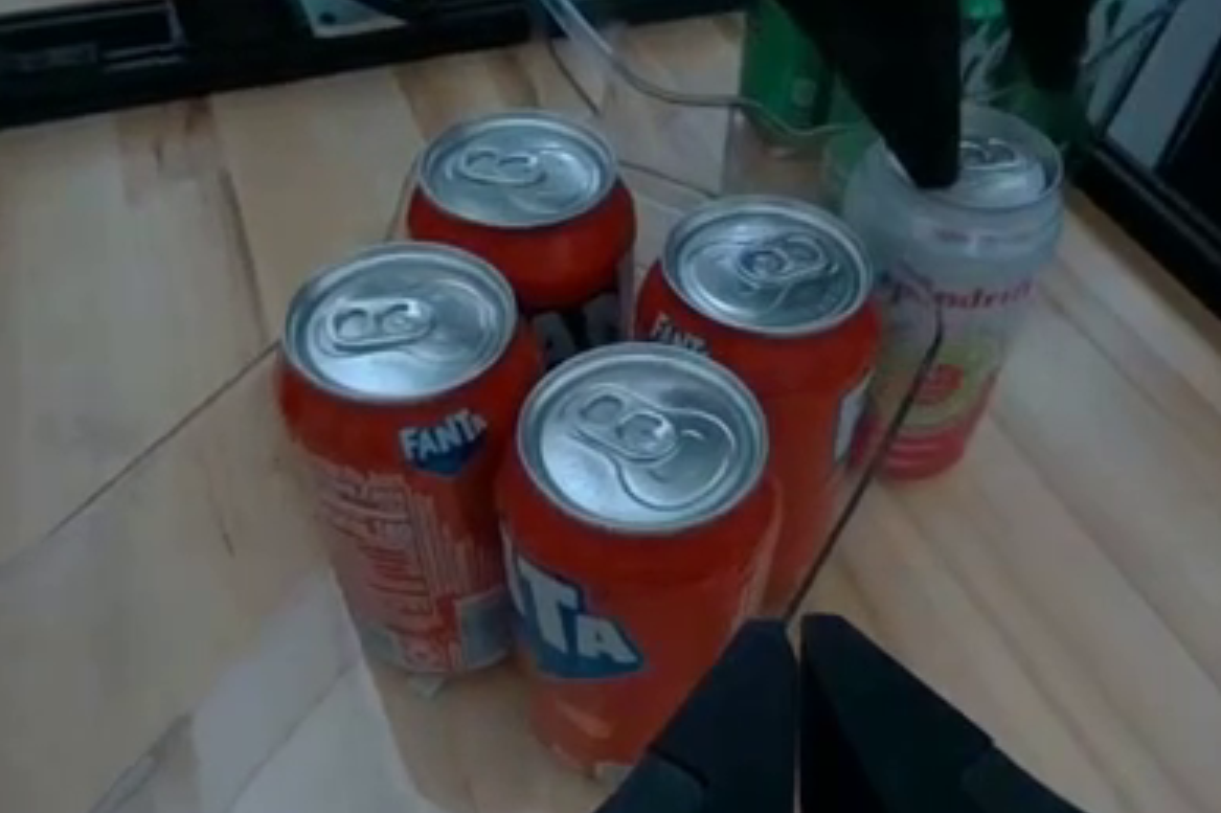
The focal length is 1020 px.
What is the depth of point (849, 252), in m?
0.27
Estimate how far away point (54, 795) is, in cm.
29.1
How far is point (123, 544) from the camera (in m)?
0.35
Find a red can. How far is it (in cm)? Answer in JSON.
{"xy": [519, 196], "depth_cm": 27.3}
